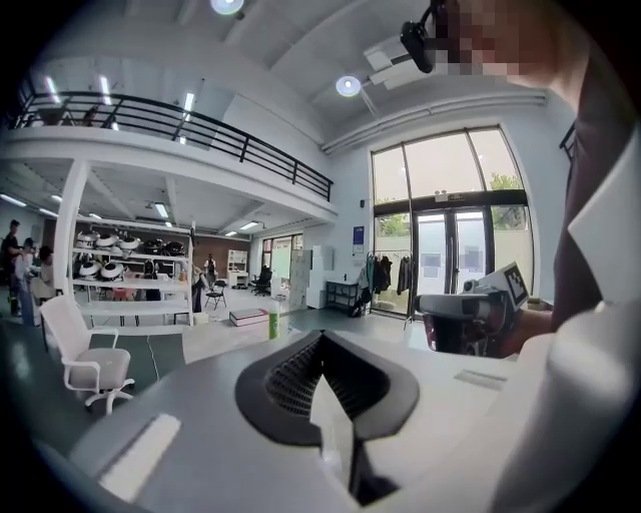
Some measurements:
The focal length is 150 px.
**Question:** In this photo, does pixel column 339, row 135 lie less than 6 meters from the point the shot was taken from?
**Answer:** yes

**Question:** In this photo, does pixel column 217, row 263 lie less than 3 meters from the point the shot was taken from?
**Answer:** no

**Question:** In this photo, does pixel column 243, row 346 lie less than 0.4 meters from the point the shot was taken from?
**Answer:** no

